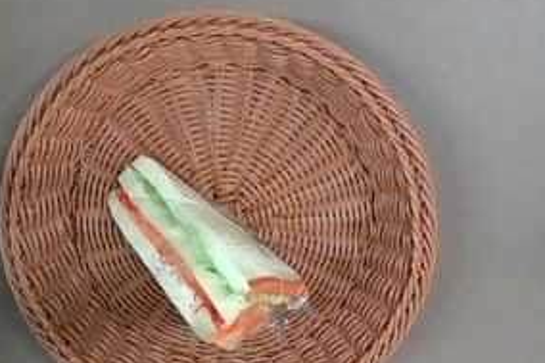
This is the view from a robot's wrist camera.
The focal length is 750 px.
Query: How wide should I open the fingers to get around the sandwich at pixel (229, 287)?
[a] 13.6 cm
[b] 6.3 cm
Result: b
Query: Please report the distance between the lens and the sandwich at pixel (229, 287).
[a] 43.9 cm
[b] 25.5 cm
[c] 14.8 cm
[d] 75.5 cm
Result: a
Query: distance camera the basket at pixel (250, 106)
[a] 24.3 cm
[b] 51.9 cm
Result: b
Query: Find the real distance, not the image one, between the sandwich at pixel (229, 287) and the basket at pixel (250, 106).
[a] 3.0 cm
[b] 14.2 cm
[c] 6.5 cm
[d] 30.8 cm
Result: b
